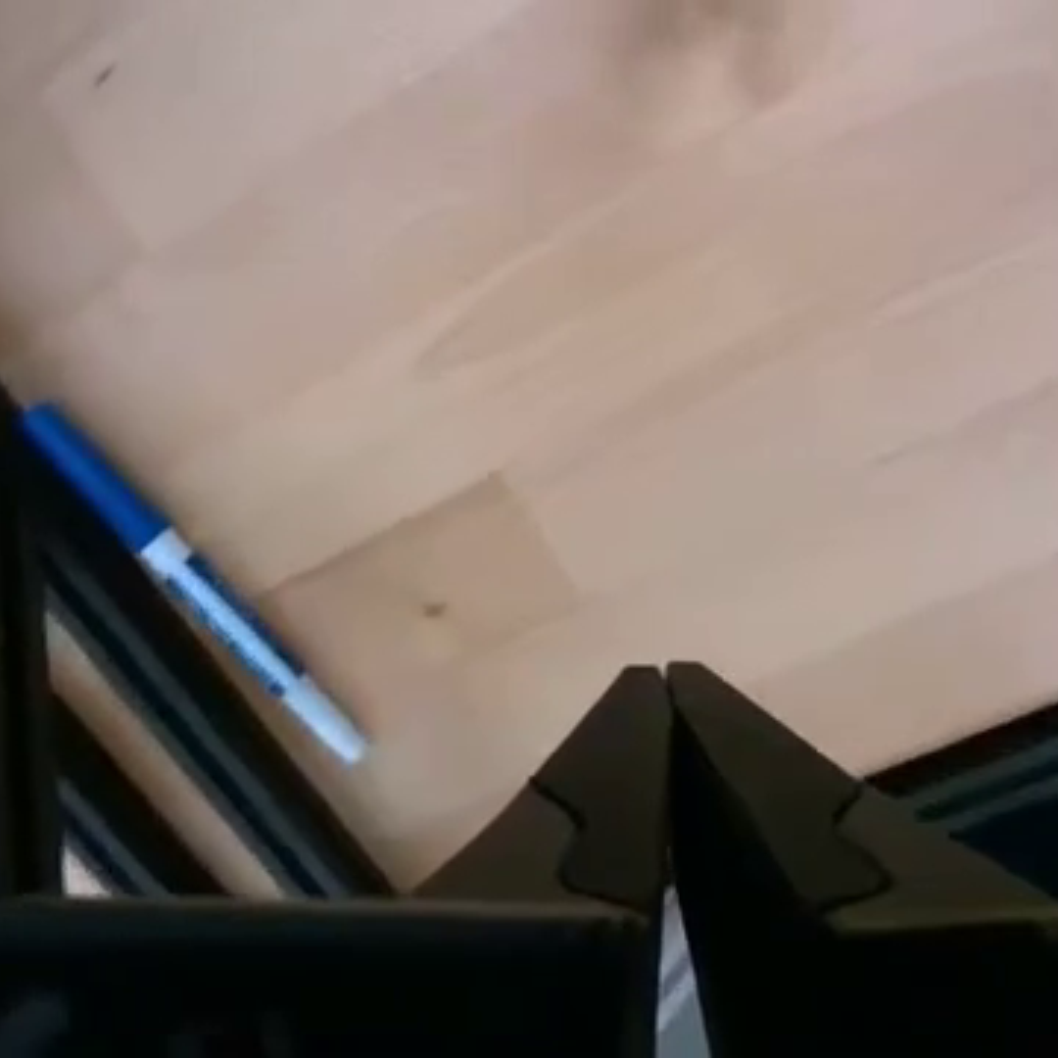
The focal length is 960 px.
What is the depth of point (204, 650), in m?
0.285
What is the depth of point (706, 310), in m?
0.237
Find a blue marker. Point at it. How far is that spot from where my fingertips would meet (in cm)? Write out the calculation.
Where the fingertips would meet: pixel (631, 705), depth ≈ 11.0 cm
Blue marker: pixel (139, 524), depth ≈ 26.1 cm
Forward = object depth - fingertip depth = 26.1 - 11.0 = 15.1 cm
Right of the fingertips ≈ -12.1 cm
Down from the fingertips ≈ -2.3 cm
Straight-line distance = √(forward² + right² + down²) = √(15.1² + (-12.1)² + (-2.3)²) = 19.5 cm
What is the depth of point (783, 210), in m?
0.225
